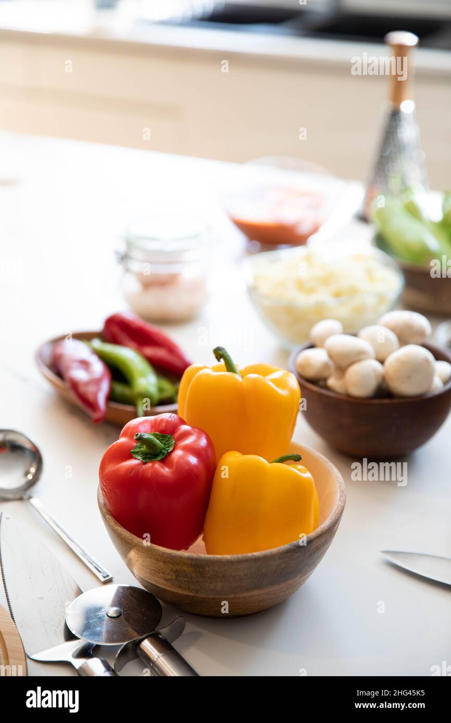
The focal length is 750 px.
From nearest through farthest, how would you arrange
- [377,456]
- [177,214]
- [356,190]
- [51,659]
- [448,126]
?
[51,659]
[377,456]
[177,214]
[356,190]
[448,126]

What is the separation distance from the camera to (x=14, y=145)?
89.7 inches

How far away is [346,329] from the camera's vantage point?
120cm

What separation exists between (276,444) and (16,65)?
3.47 metres

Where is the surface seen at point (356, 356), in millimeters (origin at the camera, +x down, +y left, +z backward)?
(-7, -158, -905)

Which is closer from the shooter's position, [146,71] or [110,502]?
[110,502]

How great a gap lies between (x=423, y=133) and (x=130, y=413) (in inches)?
99.1

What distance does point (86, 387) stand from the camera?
103 cm

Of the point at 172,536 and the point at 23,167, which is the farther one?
the point at 23,167

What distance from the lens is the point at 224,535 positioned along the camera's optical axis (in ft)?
2.26

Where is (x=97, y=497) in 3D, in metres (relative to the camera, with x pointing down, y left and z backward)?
(0.13, 0.12, -0.72)

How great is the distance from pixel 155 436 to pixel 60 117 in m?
3.38

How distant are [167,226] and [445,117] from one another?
6.76 ft

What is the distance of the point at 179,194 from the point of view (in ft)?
6.38

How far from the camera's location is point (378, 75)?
3051mm

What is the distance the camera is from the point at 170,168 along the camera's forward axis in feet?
7.07

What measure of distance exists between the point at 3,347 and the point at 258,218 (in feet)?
1.98

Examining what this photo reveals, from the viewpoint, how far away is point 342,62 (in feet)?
10.1

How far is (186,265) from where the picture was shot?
52.7 inches

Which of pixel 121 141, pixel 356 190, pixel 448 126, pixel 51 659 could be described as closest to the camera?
pixel 51 659

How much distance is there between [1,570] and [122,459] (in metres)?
0.20

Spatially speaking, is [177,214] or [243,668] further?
[177,214]

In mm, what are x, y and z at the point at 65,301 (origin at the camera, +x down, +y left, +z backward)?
(-113, 302, -1422)
